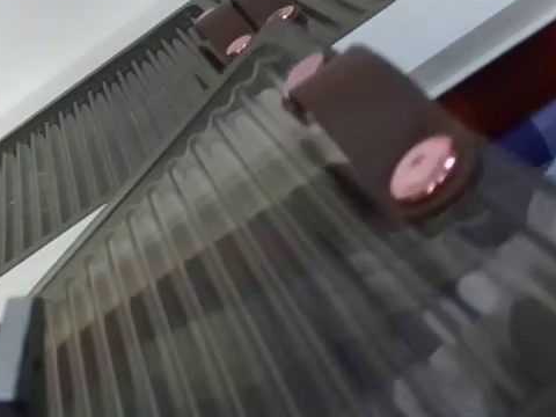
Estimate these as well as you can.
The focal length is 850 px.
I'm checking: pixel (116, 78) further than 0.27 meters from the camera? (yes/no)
Yes.

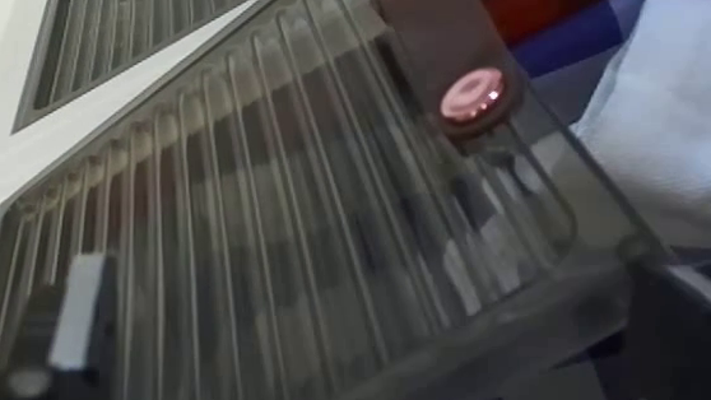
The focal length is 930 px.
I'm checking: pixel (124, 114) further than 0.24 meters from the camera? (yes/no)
Yes.

